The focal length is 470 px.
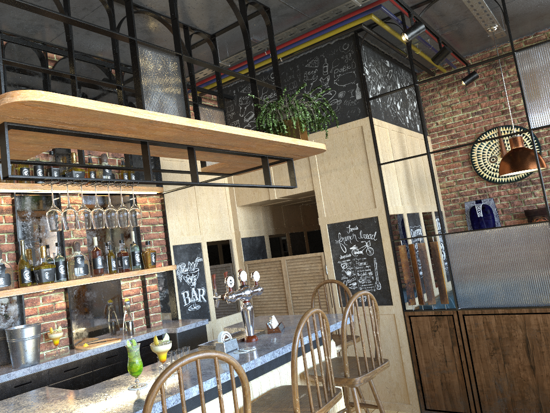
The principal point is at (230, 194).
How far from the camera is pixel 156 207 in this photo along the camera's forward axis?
4348 millimetres

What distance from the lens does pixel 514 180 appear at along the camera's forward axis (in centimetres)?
499

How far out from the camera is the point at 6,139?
1.85 metres

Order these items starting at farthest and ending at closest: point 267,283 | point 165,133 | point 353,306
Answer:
point 267,283
point 353,306
point 165,133

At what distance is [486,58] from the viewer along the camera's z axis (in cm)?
520

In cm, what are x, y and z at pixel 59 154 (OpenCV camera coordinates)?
(-132, -31, 367)

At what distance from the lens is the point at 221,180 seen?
513 cm

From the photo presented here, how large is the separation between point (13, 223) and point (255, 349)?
1910 mm

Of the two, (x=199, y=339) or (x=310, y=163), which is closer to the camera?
(x=199, y=339)

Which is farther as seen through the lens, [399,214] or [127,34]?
[399,214]

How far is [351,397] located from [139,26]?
12.0ft

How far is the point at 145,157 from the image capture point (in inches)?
95.4

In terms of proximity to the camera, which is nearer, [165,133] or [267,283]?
[165,133]

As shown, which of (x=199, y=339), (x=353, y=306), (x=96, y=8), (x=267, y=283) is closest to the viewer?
(x=96, y=8)

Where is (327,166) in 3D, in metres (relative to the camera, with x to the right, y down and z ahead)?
(0.92, -0.26, 4.44)

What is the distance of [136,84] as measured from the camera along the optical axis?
8.11 ft

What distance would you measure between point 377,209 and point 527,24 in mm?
2502

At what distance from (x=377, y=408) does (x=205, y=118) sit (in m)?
2.33

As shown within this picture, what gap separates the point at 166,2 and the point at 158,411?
2.70 metres

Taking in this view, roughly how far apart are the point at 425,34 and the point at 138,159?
2986 mm

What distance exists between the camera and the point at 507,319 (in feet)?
11.5

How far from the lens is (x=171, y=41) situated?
3975 millimetres

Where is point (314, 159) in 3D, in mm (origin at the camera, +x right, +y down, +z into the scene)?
(805, -332, 4519)
